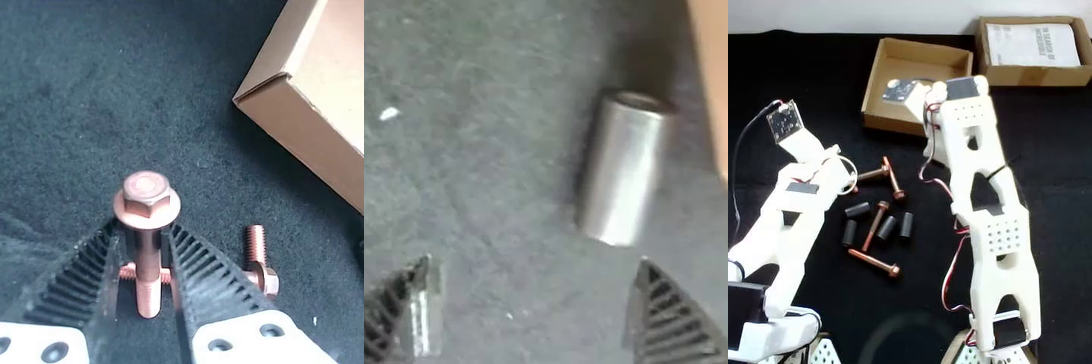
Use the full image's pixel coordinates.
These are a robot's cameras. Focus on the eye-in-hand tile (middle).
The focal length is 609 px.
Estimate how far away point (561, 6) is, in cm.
15.2
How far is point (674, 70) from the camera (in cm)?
15.9
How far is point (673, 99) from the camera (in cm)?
16.2
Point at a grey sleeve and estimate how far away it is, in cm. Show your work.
Position in the image: (625, 169)
Opposite edges: (602, 241), (643, 94)
Apparent span = √((643 - 602)² + (241 - 94)²) = 153 px
Real span ≈ 4.1 cm
Depth = focal length × real span / apparent span = 609 × 4.1 / 153 = 16.3 cm
